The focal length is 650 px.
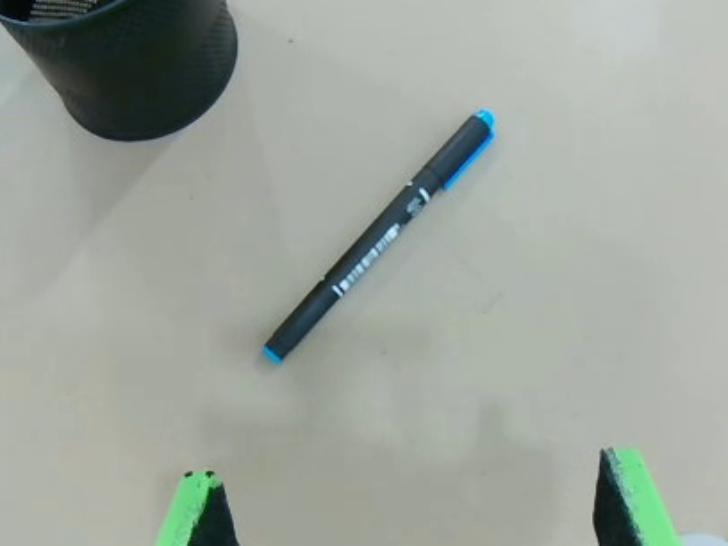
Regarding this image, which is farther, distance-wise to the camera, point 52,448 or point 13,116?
point 13,116

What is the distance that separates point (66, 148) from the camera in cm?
25.2

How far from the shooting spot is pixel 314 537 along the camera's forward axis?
0.764ft

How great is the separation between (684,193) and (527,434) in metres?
0.13

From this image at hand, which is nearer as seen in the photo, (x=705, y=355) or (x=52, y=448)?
(x=52, y=448)

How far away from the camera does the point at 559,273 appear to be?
259 millimetres

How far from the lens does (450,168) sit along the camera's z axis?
0.835ft

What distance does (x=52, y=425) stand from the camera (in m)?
0.23

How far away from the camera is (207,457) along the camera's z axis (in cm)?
23.5

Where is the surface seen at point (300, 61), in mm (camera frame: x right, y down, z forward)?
(-28, -90, 267)

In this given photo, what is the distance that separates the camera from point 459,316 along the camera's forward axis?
25.3cm

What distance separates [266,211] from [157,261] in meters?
0.05

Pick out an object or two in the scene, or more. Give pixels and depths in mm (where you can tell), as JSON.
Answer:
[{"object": "holder", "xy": [107, 2]}, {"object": "dark pen", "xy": [368, 247], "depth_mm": 246}]

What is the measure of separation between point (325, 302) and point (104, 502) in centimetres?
11.8

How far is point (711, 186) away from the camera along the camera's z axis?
0.893 feet

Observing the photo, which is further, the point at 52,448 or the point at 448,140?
the point at 448,140

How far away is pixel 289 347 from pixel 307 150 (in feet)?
0.26

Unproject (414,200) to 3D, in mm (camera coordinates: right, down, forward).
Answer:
(20, -28, 251)
